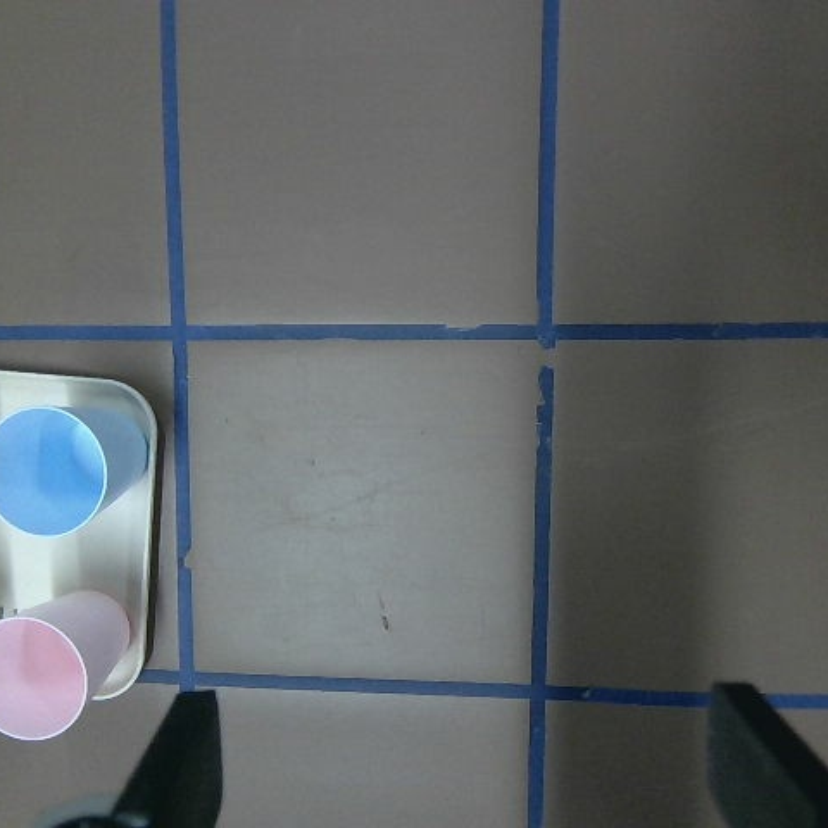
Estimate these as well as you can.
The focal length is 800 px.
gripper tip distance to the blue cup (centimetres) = 42.8
